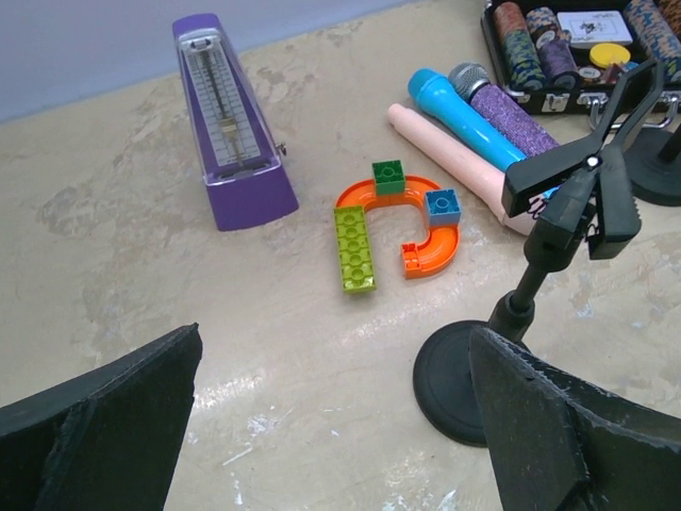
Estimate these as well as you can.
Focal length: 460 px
Operator: Is it more than 30 cm from the camera to the white card at <594, 23>?
Robot: yes
Operator: Need the closer of point <233, 481> and the bricks at <388, 179> to the camera.
Robot: point <233, 481>
Operator: what depth is point <627, 444> at
Answer in centimetres.
Robot: 6.2 cm
Operator: How far away does the yellow disc at <610, 54> sit from the point where this was shot? Answer in centimetres.
Robot: 59.5 cm
